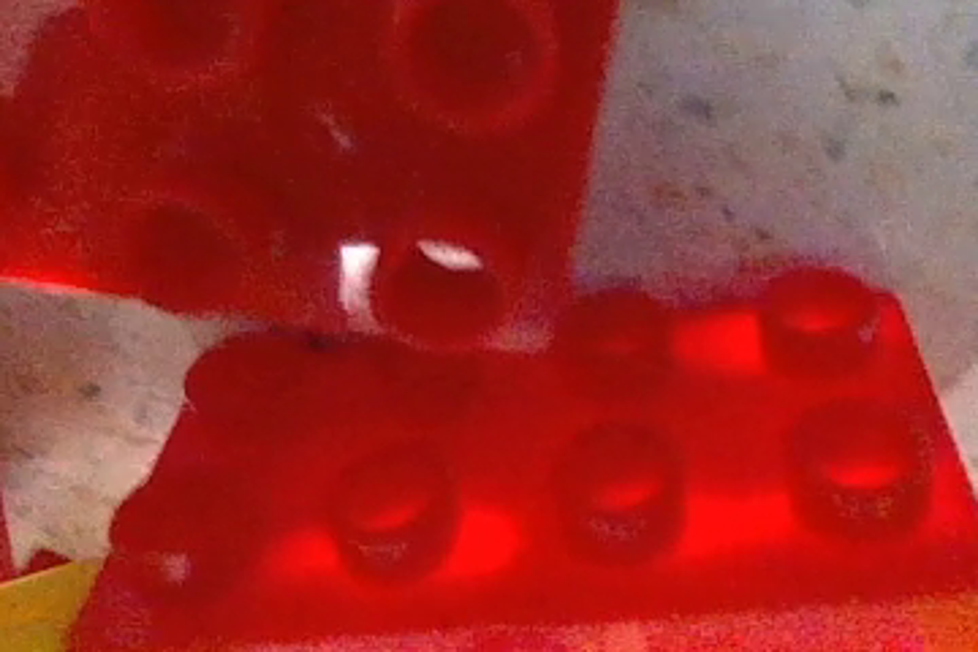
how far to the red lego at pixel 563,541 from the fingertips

Roughly 2.4 centimeters.

